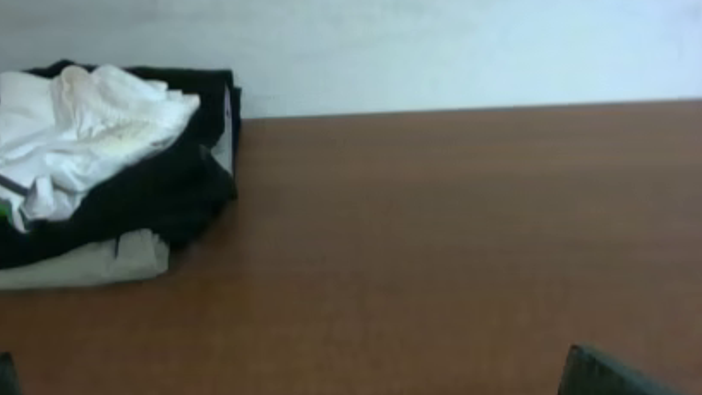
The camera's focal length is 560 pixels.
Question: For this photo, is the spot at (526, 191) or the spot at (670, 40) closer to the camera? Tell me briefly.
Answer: The spot at (526, 191) is the nearer one.

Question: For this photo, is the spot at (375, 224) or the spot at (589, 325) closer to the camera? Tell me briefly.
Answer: The spot at (589, 325) is the nearer one.

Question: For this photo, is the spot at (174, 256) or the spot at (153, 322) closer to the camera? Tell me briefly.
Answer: The spot at (153, 322) is the nearer one.

